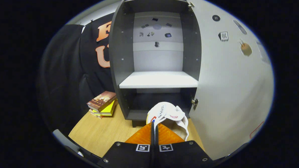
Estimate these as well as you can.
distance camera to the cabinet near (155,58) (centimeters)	53.9
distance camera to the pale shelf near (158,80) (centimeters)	34.9
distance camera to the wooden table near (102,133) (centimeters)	35.9
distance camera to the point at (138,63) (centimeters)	56.4
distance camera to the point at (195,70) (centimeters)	34.9
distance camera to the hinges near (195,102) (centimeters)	31.7
